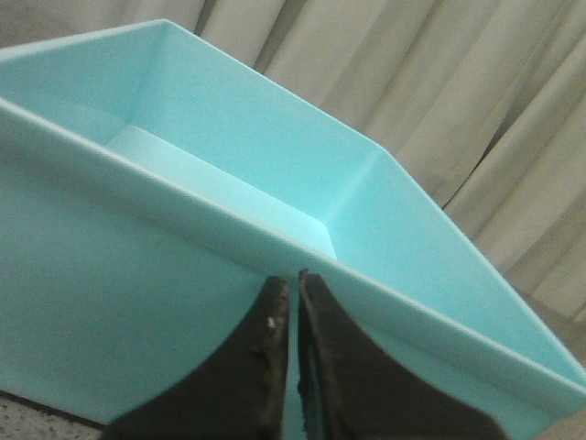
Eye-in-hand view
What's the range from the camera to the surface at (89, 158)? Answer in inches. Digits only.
4.6
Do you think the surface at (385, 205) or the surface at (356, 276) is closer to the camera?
surface at (356, 276)
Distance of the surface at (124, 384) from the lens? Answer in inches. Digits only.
6.1
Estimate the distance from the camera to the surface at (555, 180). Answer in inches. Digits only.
27.3
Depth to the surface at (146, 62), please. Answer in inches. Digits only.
14.1
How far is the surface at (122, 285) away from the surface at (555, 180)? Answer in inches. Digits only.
28.3
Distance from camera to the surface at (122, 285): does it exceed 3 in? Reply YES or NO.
YES.
